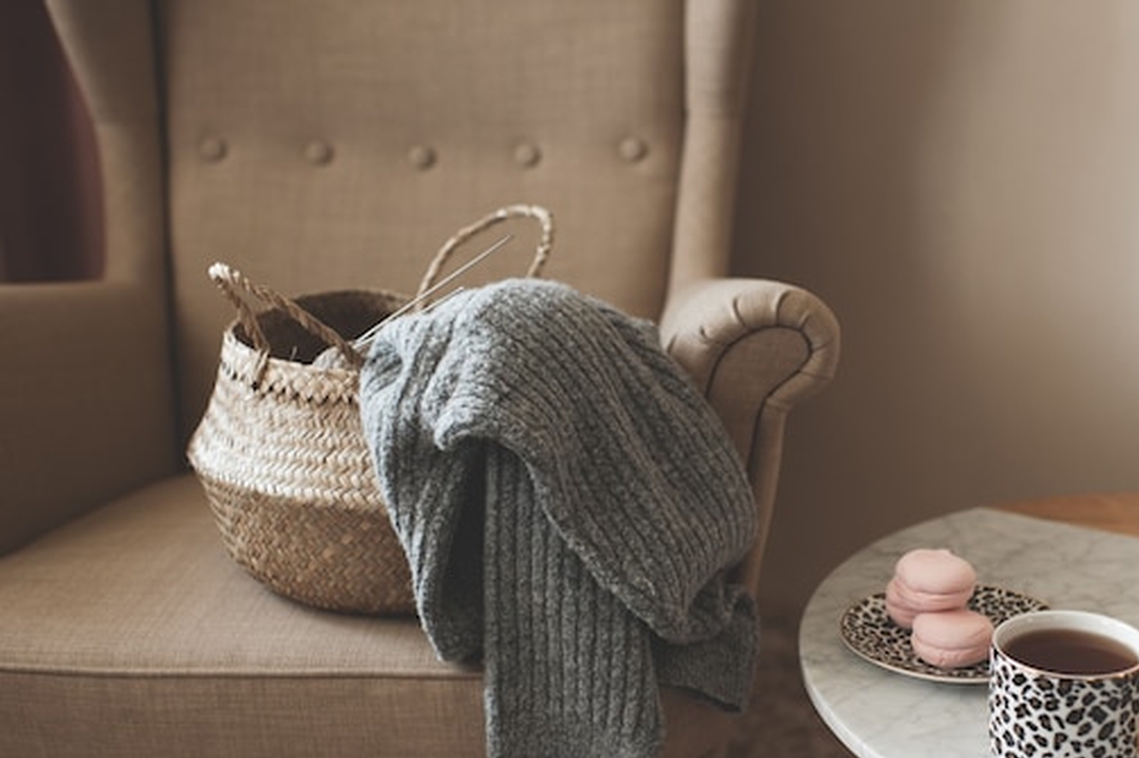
Operator: Along whichever side is longest, how long is the leopard print saucer (meters)? Reply in plain English.
Robot: 0.14 m end to end.
Operator: Need the farther of the leopard print saucer and the leopard print mug from the camera. Reply in plain English.
Robot: It would be the leopard print saucer.
Operator: Estimate how far the leopard print mug at (1074, 695) lies from the woven straw basket at (311, 437) in the physical scene. Answer in meters. Reply in plain English.
Robot: It comes to 0.59 m.
